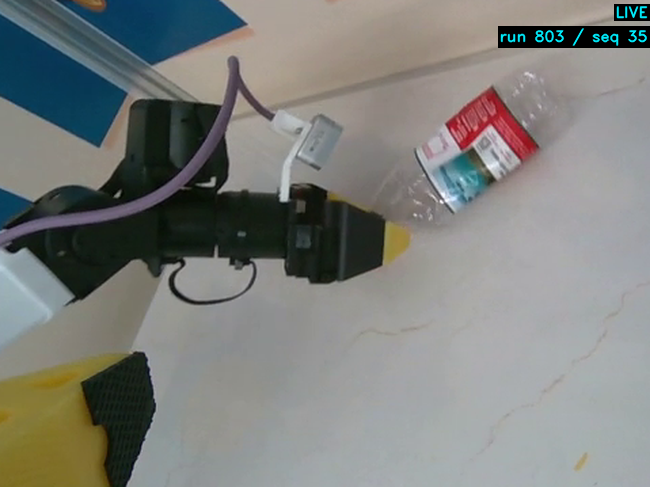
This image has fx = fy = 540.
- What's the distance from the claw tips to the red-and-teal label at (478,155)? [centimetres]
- ~36 cm.
